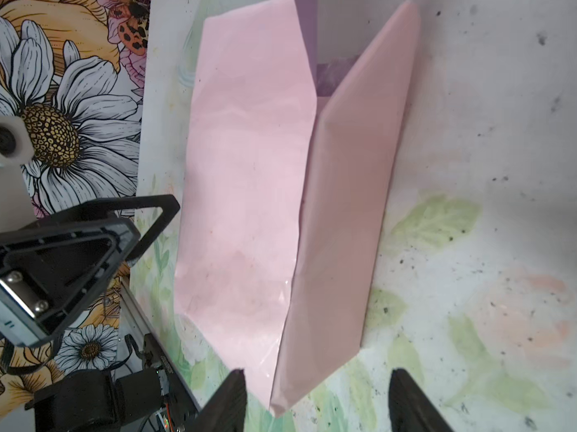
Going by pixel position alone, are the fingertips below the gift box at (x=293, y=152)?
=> yes
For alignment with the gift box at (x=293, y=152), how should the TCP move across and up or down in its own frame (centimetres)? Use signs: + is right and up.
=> -1.0, 5.7
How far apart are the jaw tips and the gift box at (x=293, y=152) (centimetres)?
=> 9.3
